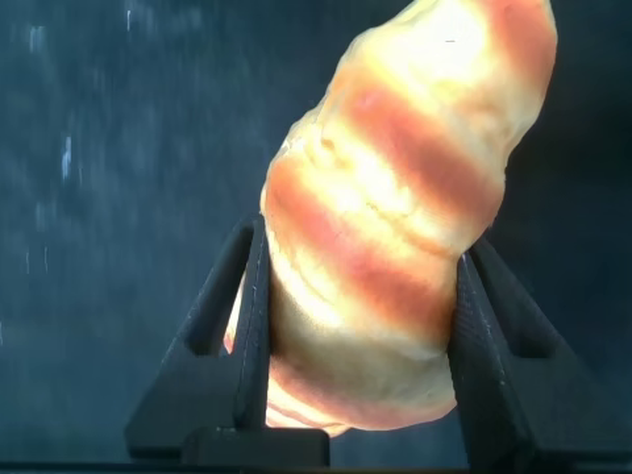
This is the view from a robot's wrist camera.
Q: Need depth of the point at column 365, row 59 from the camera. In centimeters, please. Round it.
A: 9 cm
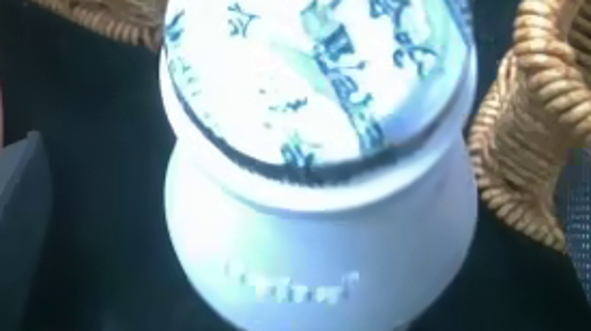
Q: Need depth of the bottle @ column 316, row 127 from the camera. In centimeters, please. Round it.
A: 7 cm
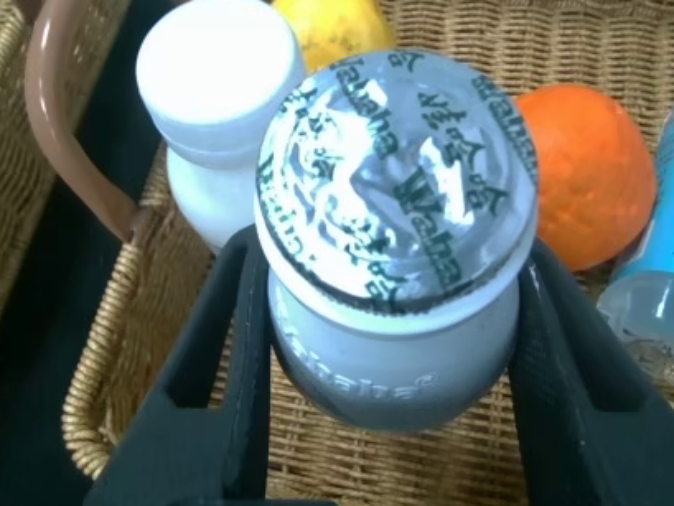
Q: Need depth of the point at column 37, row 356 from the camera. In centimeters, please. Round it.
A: 27 cm
